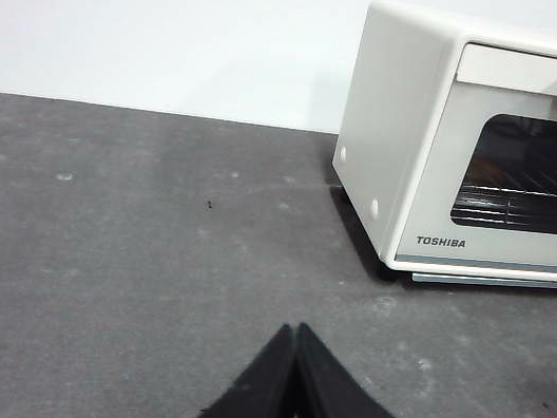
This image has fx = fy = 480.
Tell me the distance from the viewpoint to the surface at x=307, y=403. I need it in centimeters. About 9.0 cm.
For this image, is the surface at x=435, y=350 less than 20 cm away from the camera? No.
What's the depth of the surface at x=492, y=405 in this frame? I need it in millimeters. About 301 mm.
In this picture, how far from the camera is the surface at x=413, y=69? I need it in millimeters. About 356 mm.
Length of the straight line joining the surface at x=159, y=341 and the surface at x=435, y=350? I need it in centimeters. About 19.1 cm.
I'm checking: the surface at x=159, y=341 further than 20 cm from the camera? Yes.
